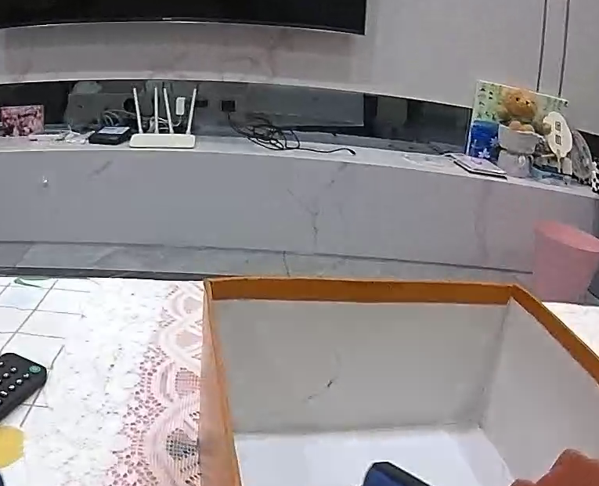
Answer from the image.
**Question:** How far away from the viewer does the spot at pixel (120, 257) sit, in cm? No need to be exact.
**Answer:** 165

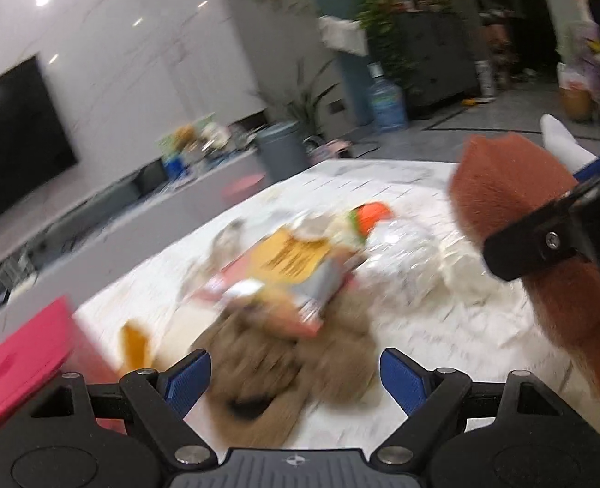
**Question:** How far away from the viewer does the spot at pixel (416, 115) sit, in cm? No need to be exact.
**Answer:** 276

